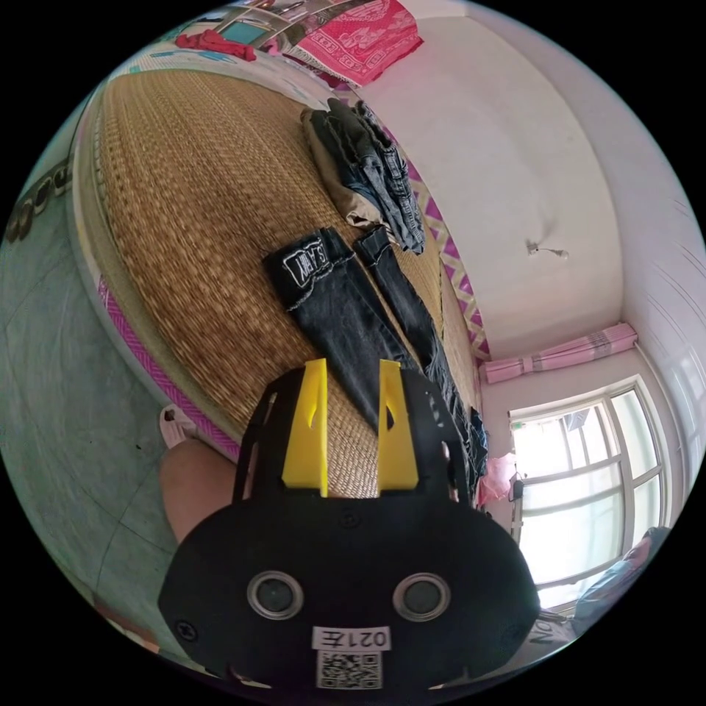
**Question:** Estimate the camera's range to the spot at pixel <232, 361>. Round it. Write numbers in words.
**Answer:** Fourteen centimetres

**Question:** Find the distance between the spot at pixel <498, 509> and the camera. Round it. Write numbers in words.
**Answer:** One hundred thirty-six centimetres

**Question:** Looking at this photo, would you say the spot at pixel <234, 267> is nearer to the camera than the spot at pixel <460, 272>?
**Answer:** Yes

**Question:** Which one is less deep in the scene, the spot at pixel <225, 359> or the spot at pixel <421, 193>?
**Answer:** The spot at pixel <225, 359>

